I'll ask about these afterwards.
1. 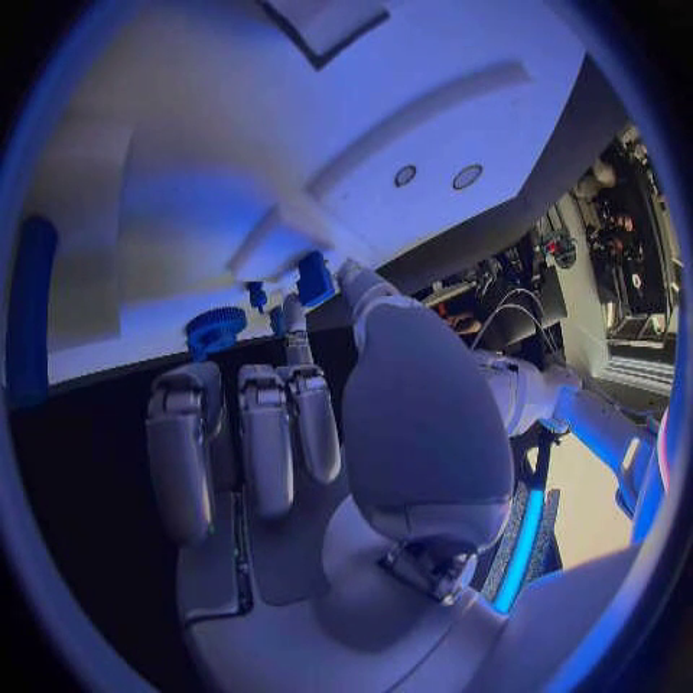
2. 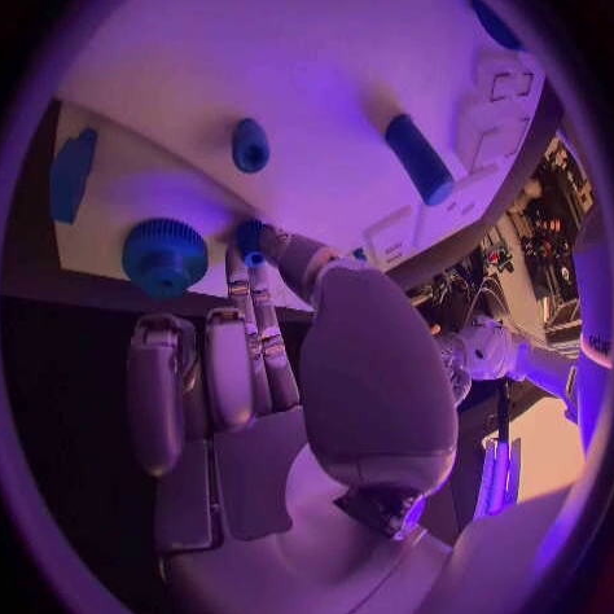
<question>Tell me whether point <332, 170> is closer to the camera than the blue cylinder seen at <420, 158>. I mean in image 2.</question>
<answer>no</answer>
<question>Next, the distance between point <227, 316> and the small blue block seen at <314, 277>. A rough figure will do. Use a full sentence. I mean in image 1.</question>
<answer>The distance from point <227, 316> to the small blue block seen at <314, 277> is 9 centimeters.</answer>
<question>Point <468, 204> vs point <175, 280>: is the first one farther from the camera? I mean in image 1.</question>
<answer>yes</answer>
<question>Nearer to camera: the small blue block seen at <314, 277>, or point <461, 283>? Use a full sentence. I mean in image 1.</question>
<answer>Looking at the small blue block seen at <314, 277> and point <461, 283>, the camera sits closer to the small blue block seen at <314, 277>.</answer>
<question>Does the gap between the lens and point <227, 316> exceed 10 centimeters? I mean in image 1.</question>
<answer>yes</answer>
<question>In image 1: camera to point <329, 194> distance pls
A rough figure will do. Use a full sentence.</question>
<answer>From where the picture was taken, point <329, 194> is about 8 centimeters away.</answer>
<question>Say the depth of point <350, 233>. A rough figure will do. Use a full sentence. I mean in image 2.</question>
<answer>The distance between the lens and point <350, 233> is 16 centimeters.</answer>
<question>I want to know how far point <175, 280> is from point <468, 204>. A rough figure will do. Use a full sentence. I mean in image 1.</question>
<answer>In the real scene, point <175, 280> and point <468, 204> are separated by 22 centimeters, point to point.</answer>
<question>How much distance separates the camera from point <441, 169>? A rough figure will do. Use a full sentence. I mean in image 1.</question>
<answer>The range from the camera to point <441, 169> is 8 centimeters.</answer>
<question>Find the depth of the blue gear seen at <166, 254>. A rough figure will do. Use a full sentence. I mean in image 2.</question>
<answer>The range from the camera to the blue gear seen at <166, 254> is 8 centimeters.</answer>
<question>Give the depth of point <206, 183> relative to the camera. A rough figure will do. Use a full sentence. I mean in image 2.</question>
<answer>Point <206, 183> lies at roughly 7 centimeters from the camera.</answer>
